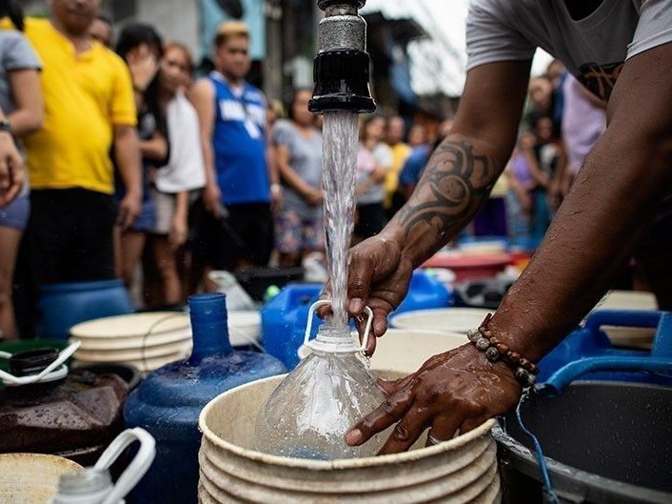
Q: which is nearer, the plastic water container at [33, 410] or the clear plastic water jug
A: the clear plastic water jug
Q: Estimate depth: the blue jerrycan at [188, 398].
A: about 42.8in
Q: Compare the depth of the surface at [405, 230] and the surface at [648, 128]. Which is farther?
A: the surface at [405, 230]
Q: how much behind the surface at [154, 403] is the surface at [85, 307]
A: about 29.5in
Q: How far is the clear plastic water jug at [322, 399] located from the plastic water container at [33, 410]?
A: about 17.2in
